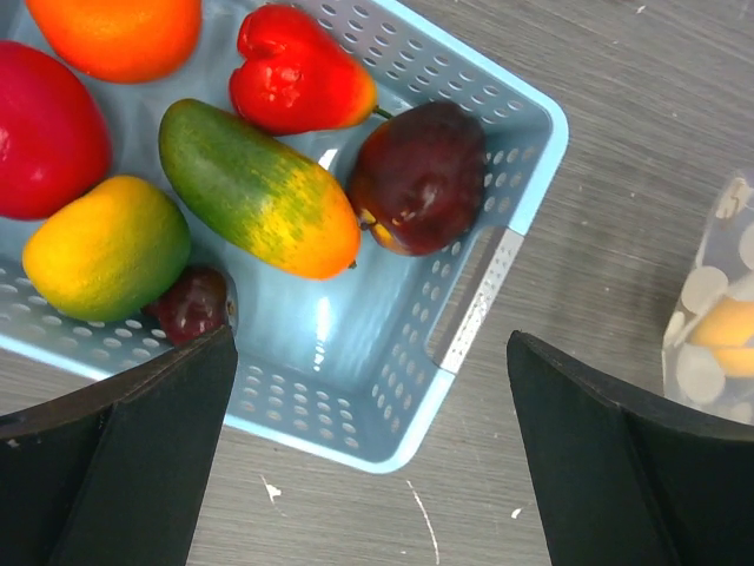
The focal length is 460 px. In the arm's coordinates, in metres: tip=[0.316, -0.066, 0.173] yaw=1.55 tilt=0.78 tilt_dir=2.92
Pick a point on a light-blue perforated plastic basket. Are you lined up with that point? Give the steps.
Light-blue perforated plastic basket: pixel (338, 380)
Spot straight below the gripper: (324, 281)
Error right in the image: about 0.010 m
Error up in the image: about -0.068 m
Image right, in the arm's axes = (cos(yaw), sin(yaw)) = (cos(1.55), sin(1.55)) = (0.021, 1.000)
Image up, in the arm's axes = (-sin(yaw), cos(yaw)) = (-1.000, 0.021)
Move = error right * image right + error up * image up = 0.010 * (0.021, 1.000) + (-0.068) * (-1.000, 0.021) = (0.068, 0.009) m
Target = tip + move = (0.316, -0.066) + (0.068, 0.009) = (0.384, -0.057) m
Length of the move = sqrt(0.068^2 + 0.009^2) = 0.069 m
Lined up (within 0.02 m)? 0.069 >= 0.02, so no
